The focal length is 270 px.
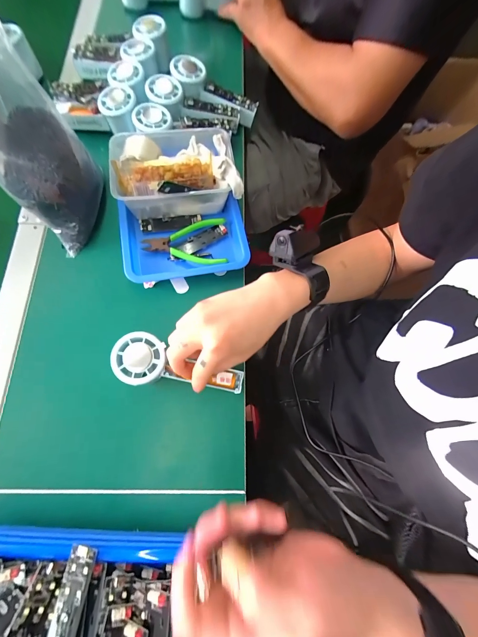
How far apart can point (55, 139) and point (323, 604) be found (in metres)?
0.48

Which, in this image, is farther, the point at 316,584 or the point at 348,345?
the point at 348,345

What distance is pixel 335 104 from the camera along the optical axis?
0.44 metres

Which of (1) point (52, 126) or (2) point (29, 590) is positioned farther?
(1) point (52, 126)

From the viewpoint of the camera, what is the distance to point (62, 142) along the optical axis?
310 millimetres

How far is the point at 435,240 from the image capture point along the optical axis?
290mm

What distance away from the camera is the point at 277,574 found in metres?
0.16

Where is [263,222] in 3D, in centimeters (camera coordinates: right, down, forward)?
(6.1, -25.9, 72.8)

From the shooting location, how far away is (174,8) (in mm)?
633

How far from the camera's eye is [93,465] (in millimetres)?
377

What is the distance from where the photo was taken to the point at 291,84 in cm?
48.2

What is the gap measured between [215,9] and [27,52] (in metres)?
0.40

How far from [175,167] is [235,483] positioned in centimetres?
40.0

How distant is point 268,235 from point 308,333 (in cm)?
61.4

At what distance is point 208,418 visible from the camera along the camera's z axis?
342mm

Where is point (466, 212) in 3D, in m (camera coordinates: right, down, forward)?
(0.194, -0.091, 0.246)

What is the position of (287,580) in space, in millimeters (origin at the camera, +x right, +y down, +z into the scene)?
(27, 152, 154)

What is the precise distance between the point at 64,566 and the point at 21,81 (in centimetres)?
51.5

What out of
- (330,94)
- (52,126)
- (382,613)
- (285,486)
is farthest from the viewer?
(330,94)

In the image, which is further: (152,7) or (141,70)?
(152,7)

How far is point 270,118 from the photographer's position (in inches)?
26.49

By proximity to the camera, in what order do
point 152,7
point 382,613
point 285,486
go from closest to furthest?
1. point 382,613
2. point 285,486
3. point 152,7

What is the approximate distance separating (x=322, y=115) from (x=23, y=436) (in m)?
0.67
